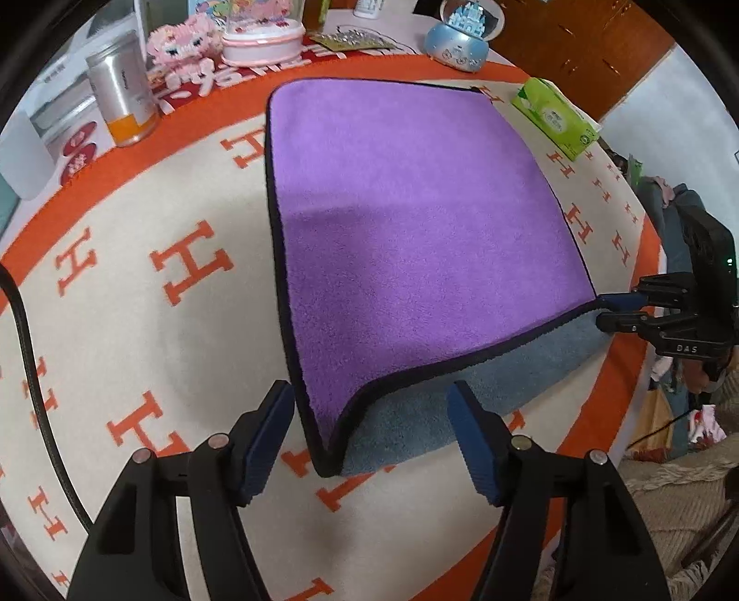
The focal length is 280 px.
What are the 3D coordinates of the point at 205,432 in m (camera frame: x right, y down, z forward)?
(-0.089, 0.065, 0.128)

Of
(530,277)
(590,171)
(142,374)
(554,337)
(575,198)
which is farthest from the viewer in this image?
(590,171)

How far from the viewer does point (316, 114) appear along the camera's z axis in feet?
0.648

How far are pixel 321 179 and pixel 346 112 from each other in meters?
0.090

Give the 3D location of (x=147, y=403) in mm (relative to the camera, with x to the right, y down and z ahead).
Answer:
(-127, 52, 122)

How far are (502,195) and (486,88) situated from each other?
27.0cm

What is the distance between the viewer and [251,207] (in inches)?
6.64

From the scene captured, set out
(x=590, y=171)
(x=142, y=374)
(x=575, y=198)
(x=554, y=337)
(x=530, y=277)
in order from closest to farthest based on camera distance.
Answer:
(x=142, y=374)
(x=554, y=337)
(x=530, y=277)
(x=575, y=198)
(x=590, y=171)

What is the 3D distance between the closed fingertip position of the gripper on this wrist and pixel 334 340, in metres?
0.035

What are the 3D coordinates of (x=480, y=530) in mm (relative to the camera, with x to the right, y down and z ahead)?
(78, 151, 144)

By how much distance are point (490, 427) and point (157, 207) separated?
0.232 m

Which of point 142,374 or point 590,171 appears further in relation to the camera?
point 590,171

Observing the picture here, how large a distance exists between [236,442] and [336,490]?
0.091 meters

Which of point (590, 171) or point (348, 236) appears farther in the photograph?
point (590, 171)

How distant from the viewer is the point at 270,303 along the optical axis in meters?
0.156

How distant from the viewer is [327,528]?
0.127 metres

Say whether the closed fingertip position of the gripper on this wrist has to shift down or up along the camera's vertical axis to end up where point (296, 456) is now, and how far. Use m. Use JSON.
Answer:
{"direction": "down", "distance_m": 0.042}

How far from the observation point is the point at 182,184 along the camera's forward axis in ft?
0.530

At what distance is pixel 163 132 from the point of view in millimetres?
169

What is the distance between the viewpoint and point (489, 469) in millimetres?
65

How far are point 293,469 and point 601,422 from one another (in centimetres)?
27.5

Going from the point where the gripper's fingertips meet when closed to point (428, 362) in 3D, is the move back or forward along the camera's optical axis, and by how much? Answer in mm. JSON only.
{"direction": "forward", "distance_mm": 32}

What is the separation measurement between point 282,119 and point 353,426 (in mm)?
230

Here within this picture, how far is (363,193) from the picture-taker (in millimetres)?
184

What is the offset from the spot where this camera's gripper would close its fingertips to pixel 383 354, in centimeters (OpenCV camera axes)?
(0.9, -1.2, 2.7)

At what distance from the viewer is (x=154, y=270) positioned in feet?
0.467

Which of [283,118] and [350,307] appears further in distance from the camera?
[283,118]
